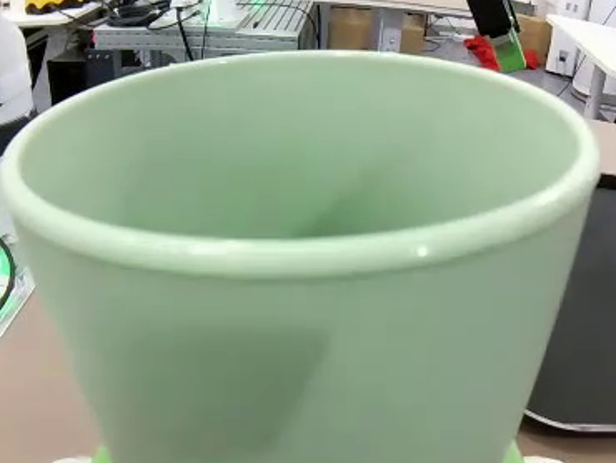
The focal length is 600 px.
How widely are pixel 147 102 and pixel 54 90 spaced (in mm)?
2502

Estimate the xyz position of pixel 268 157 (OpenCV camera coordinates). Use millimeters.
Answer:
(-8, -15, 123)

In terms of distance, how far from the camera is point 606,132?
0.728 metres

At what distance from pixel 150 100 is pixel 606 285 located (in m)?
0.422

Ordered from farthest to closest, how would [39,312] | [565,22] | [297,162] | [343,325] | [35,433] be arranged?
[565,22] > [39,312] > [35,433] > [297,162] > [343,325]

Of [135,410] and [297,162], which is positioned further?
[297,162]

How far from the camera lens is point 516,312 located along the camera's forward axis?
0.064 metres

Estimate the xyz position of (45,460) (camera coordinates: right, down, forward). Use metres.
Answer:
(-0.139, 0.121, 0.283)

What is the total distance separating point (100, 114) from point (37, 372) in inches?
11.39

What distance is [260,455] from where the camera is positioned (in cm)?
6.7

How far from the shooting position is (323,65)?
0.379 feet

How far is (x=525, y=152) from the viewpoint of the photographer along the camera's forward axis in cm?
9.4

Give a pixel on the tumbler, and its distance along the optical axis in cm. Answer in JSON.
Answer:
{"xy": [297, 302], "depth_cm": 5.5}

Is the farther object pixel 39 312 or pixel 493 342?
pixel 39 312

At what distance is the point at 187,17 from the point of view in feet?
5.382

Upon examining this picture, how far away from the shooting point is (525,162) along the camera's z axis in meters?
0.094

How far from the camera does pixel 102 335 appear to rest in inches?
2.50

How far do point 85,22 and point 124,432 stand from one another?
74.78 inches
